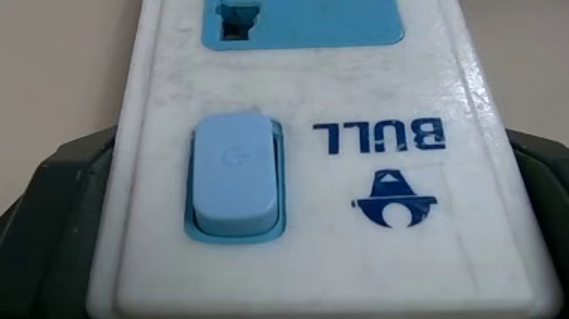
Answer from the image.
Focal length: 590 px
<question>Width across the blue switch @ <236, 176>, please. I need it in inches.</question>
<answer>It measures about 0.4 in.</answer>
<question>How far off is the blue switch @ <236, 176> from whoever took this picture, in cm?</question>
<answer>7.4 cm.</answer>
